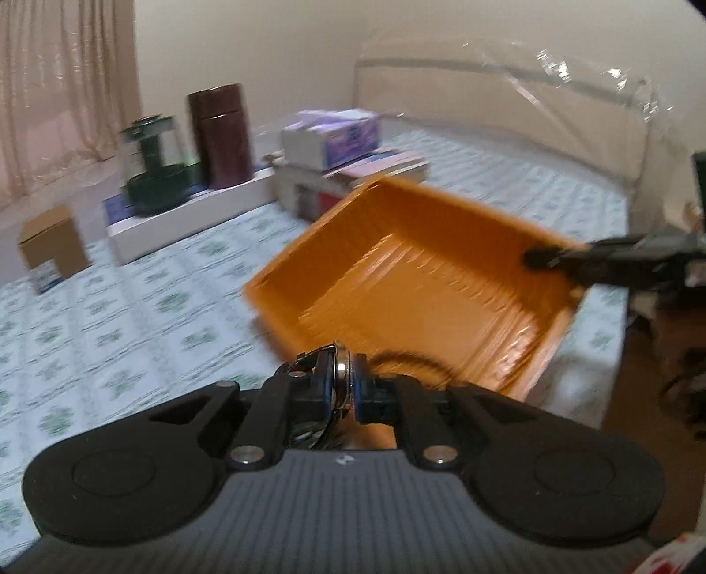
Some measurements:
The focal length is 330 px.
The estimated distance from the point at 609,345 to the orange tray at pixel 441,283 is 8.7 in.
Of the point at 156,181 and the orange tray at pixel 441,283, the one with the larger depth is the point at 156,181.
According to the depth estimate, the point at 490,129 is 51.9 in from the camera.
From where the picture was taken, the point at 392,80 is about 62.4 in away.
